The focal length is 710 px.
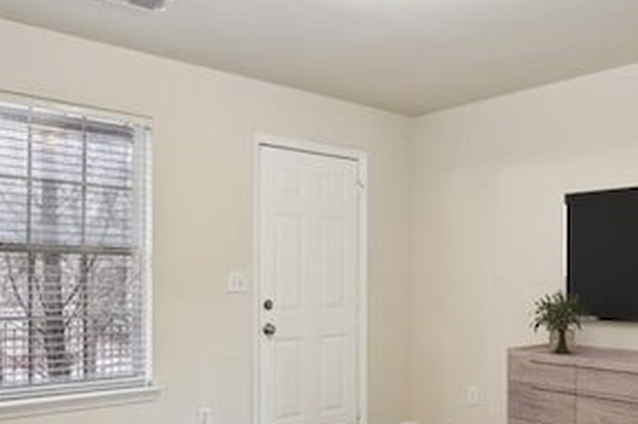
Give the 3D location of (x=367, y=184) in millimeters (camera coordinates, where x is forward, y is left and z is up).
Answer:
(5173, -371, 198)

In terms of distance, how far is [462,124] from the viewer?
5.09 m

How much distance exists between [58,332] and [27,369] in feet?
0.76

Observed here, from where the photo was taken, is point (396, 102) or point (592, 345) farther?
point (396, 102)

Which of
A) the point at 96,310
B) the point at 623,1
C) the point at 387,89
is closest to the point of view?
the point at 623,1

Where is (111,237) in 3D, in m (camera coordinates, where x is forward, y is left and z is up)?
(4.04, 1.12, -0.14)

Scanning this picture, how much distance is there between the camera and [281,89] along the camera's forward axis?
4731mm

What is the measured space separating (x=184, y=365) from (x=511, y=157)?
250 cm

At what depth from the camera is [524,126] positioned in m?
4.65

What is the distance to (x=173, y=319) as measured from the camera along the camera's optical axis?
418 cm

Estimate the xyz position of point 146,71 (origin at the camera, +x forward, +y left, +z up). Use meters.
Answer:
(4.17, 0.95, 0.79)

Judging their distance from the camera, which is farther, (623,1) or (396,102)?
(396,102)

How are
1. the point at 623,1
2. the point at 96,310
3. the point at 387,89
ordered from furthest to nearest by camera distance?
the point at 387,89, the point at 96,310, the point at 623,1

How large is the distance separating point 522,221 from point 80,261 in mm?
2712

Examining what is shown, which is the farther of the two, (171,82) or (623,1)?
(171,82)

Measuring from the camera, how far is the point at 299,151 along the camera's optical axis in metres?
4.81

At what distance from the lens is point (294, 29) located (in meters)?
3.65

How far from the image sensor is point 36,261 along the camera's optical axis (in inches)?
150

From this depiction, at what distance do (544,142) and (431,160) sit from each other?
1014 millimetres

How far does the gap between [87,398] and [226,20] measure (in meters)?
2.07

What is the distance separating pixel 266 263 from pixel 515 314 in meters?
1.69

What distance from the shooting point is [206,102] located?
4.40 metres

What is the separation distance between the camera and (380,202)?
17.3 feet
